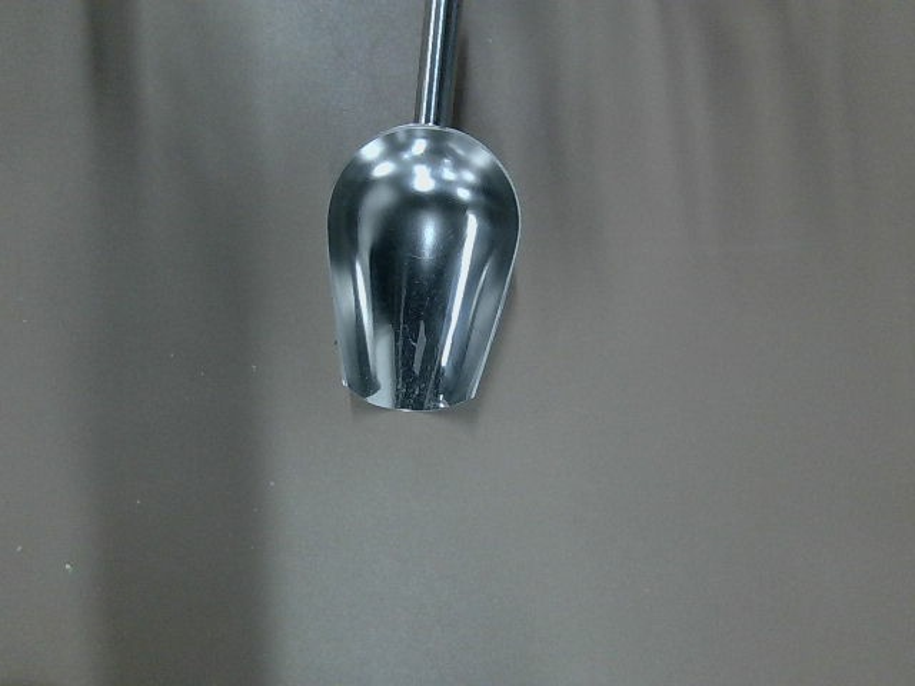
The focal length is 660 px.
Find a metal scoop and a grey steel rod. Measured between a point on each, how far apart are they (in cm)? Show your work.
Metal scoop: pixel (423, 222), depth: about 32.9 cm
Grey steel rod: pixel (439, 32), depth: about 32.1 cm
Gap in the image plane: about 9.1 cm
Depth gap = 32.9 - 32.1 = 0.8 cm
Total distance = sqrt(gap in the image plane^2 + depth gap^2) = sqrt(9.1^2 + 0.8^2) = 9.1 cm
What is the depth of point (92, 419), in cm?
34.8
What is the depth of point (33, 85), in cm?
34.9
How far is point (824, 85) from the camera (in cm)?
39.0
